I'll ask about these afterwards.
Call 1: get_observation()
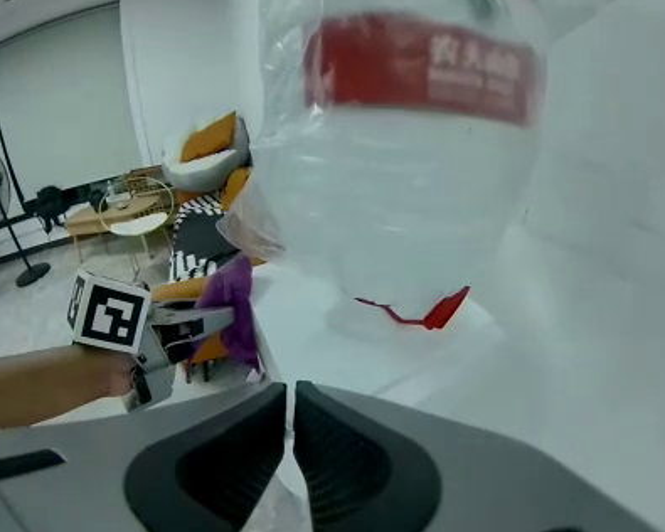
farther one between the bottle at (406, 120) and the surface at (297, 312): surface at (297, 312)
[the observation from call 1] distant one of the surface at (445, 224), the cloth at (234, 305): cloth at (234, 305)
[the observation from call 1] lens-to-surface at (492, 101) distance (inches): 5.3
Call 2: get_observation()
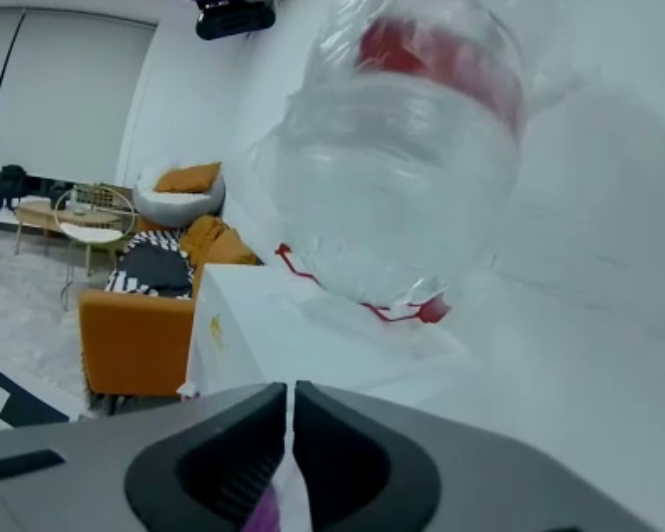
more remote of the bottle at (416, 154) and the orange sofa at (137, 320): orange sofa
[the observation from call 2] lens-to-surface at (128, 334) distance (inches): 24.8
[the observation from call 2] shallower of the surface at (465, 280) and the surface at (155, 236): surface at (465, 280)
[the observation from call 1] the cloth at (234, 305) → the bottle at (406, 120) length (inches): 11.4
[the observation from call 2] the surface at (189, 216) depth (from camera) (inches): 68.0
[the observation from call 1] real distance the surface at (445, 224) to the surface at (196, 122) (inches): 98.0
